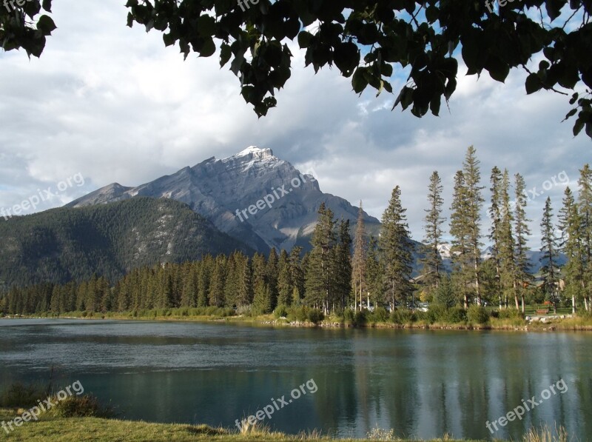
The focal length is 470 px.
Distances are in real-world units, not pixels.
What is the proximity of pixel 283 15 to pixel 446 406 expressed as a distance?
18316 mm

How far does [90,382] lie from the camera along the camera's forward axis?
22.7 m

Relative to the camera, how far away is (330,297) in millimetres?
70875

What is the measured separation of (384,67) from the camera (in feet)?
10.5

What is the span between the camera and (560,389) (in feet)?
65.5

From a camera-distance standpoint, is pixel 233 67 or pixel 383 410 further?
pixel 383 410

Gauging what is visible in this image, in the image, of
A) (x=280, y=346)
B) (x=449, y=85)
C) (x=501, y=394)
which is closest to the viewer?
(x=449, y=85)

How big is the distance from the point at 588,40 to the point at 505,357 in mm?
29247

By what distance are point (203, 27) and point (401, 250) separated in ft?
207

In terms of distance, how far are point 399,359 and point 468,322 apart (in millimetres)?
23021

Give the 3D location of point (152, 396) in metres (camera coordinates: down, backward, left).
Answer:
(7.35, -19.53, 6.00)

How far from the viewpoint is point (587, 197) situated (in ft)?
167

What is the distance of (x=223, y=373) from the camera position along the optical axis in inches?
984

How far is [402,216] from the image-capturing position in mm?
65562

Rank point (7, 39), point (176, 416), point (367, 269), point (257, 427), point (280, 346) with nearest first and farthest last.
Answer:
point (7, 39)
point (257, 427)
point (176, 416)
point (280, 346)
point (367, 269)

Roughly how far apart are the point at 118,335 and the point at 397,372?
41.0 meters

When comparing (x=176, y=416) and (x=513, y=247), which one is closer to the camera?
(x=176, y=416)

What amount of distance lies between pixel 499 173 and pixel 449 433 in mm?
48702

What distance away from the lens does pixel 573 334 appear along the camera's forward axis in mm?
39188

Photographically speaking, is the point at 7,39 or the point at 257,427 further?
the point at 257,427

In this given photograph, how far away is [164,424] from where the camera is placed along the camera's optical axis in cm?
1165

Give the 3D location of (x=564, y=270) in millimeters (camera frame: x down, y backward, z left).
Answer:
(5640, -53031, -30515)

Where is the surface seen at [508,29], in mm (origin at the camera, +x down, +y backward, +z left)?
(-1061, -2580, -1177)
